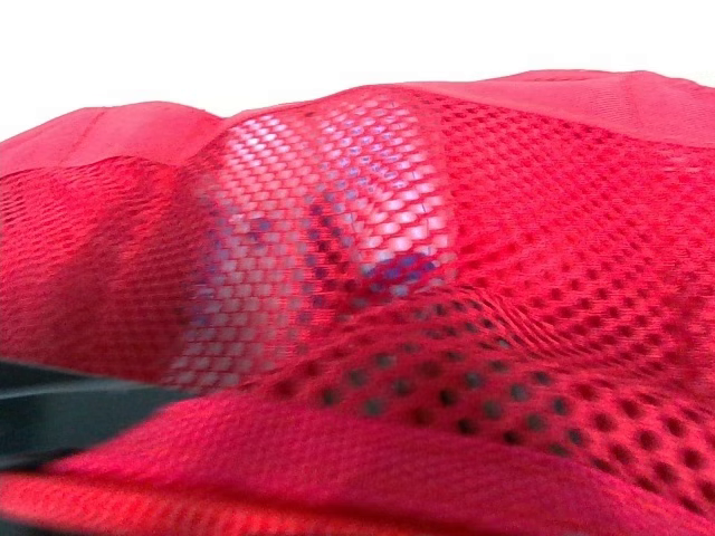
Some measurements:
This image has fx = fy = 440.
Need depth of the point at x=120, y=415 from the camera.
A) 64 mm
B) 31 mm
A)
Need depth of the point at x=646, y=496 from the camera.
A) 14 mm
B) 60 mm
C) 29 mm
B)
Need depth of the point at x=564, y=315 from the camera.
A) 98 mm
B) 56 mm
A)
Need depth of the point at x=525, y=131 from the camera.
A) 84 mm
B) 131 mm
B)
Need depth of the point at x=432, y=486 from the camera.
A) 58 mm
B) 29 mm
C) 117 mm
A)
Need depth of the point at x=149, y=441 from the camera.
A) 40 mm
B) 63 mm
B)
